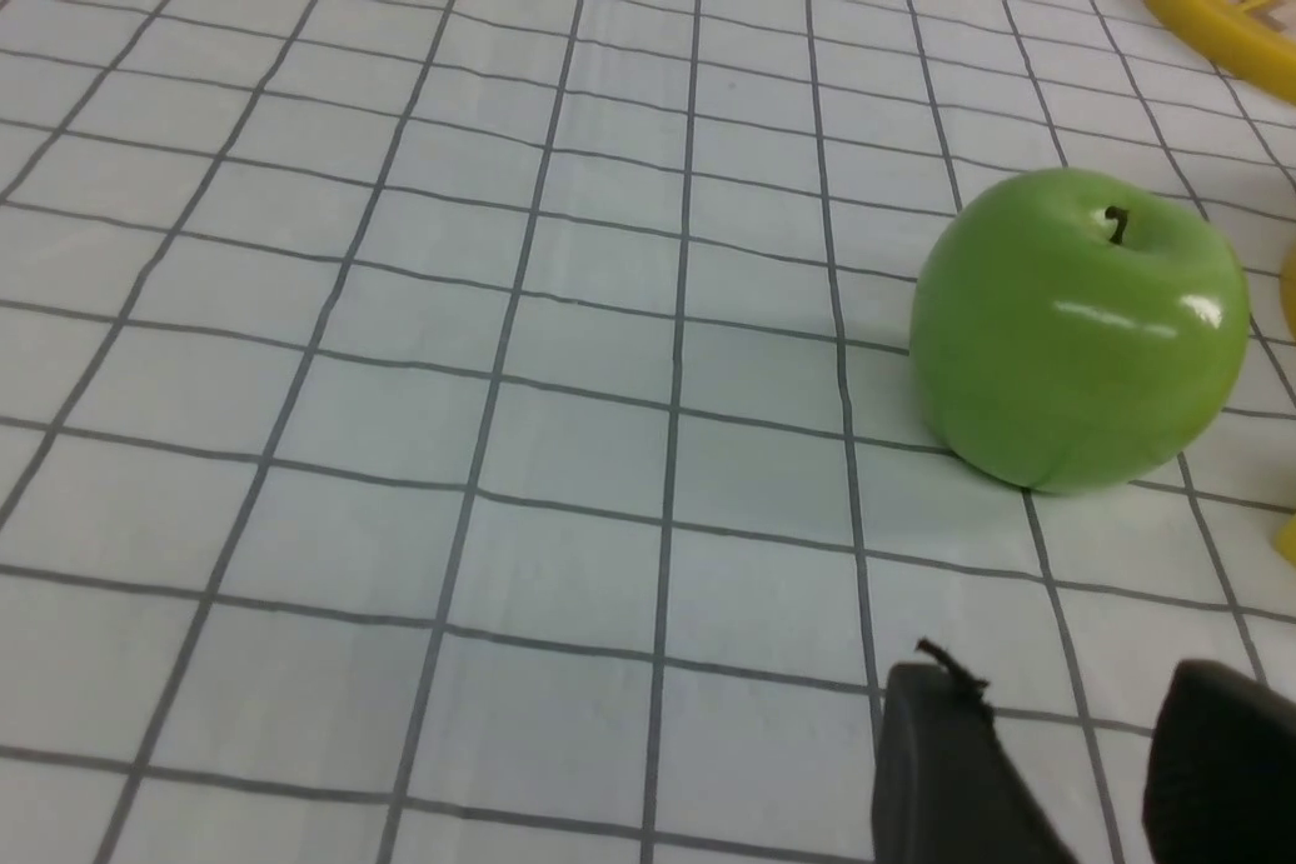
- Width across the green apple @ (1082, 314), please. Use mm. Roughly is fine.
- About 78 mm.
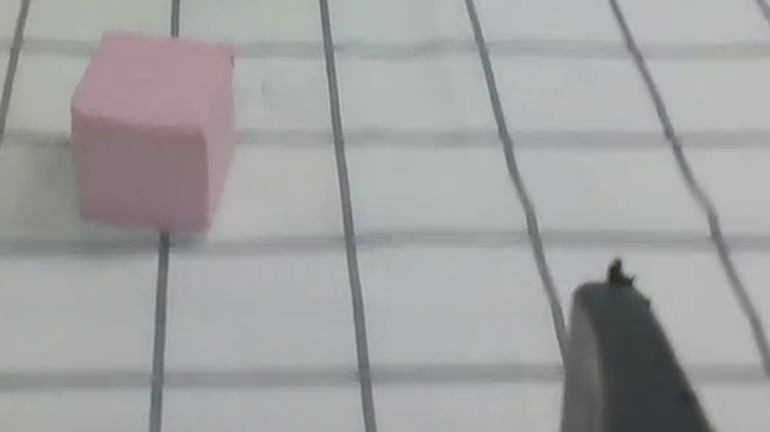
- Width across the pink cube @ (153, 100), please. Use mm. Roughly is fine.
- About 43 mm.
